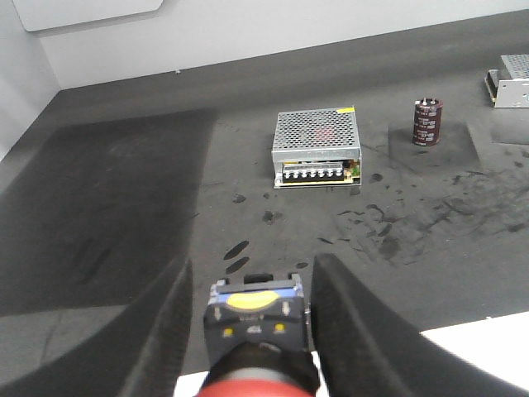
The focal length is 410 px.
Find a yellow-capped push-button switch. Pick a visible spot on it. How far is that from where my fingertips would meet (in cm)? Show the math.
Where the fingertips would meet: at (253, 283), depth: about 12.0 cm
Yellow-capped push-button switch: at (249, 301), depth: about 10.8 cm
Ahead = object depth - fingertip depth = 10.8 - 12.0 = -1.2 cm
Right of the fingertips: about -0.1 cm
Down from the fingertips: about 0.1 cm
Total distance = sqrt(ahead^2 + right^2 + down^2) = sqrt((-1.2)^2 + (-0.1)^2 + 0.1^2) = 1.2 cm
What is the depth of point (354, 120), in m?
0.503
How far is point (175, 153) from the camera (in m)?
0.581
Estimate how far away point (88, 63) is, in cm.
88.6
